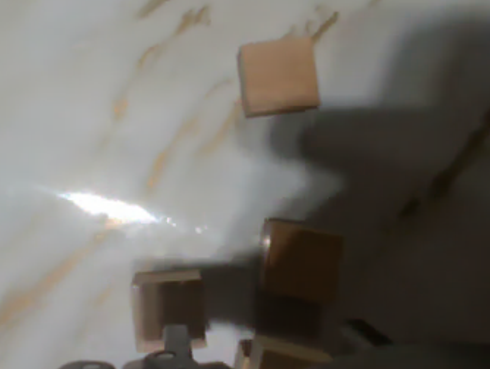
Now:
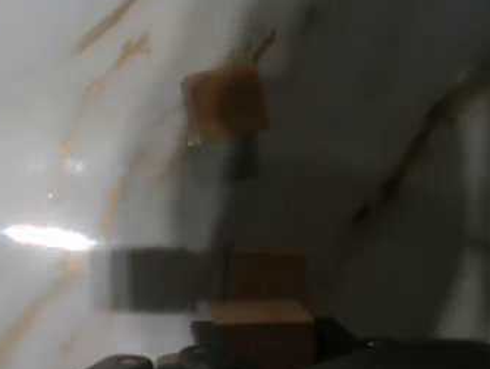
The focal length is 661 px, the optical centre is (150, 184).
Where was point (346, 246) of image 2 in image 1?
[389, 236]
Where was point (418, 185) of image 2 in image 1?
[471, 184]
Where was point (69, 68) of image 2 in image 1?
[130, 31]
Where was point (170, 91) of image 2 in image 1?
[226, 63]
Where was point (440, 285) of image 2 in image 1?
[484, 289]
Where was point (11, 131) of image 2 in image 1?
[67, 86]
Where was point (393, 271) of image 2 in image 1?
[435, 268]
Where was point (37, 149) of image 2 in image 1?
[90, 106]
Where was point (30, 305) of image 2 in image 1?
[66, 255]
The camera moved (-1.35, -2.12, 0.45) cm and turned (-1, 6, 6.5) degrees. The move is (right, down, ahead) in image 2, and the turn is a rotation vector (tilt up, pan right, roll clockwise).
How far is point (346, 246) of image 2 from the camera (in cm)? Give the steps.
Match in image 1: (389, 236)
Lens distortion: small
Corrected for the turn = (389, 236) rotated by (1, -6, -6.5) degrees = (317, 200)
Disparity in y = 200 - 246 = -46 px
Pixels from centre = 200 - 184 = 16 px
Depth = (focal length · move down - pixels from centre · move ahead) / disparity = (661 · (-2.12) - 16 · 0.45) / (-46) = (-1401.32 - 7.2) / (-46) = -1408.52 / (-46) = 30.6 cm
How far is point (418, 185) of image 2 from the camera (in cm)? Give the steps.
Match in image 1: (471, 184)
Lens distortion: small
Corrected for the turn = (471, 184) rotated by (1, -6, -6.5) degrees = (387, 142)
Disparity in y = 142 - 185 = -43 px
Pixels from centre = 142 - 184 = -42 px
Depth = (focal length · move down - pixels from centre · move ahead) / disparity = (661 · (-2.12) - (-42) · 0.45) / (-43) = (-1401.32 - (-18.9)) / (-43) = -1382.42 / (-43) = 32.1 cm
